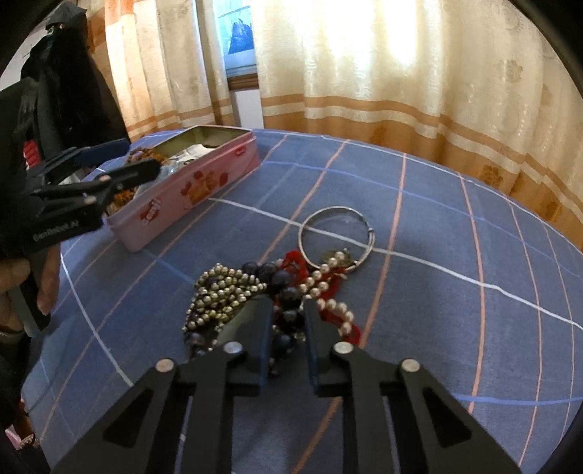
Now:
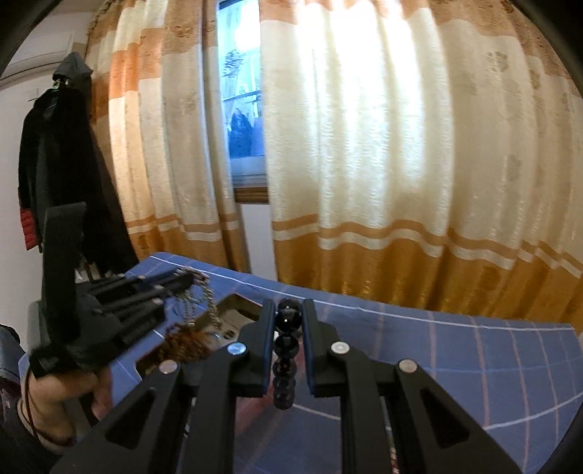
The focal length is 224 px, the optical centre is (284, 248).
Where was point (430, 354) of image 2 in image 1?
[397, 177]
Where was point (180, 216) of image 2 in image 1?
[176, 108]
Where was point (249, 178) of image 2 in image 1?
[243, 69]
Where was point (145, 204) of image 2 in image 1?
[144, 106]
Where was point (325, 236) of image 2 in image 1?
[310, 105]
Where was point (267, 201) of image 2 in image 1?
[257, 84]
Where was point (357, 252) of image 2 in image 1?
[345, 126]
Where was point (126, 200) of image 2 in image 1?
[126, 107]
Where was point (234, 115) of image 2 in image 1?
[235, 24]
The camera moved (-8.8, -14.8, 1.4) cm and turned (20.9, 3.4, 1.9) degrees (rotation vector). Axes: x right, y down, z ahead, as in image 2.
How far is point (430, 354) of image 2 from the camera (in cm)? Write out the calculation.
Match in image 1: (397, 177)
Lens distortion: too large to triangulate
Estimated depth: about 23.9 cm
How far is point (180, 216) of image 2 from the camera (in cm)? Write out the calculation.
Match in image 1: (176, 108)
Lens distortion: too large to triangulate
Estimated depth: about 79.1 cm
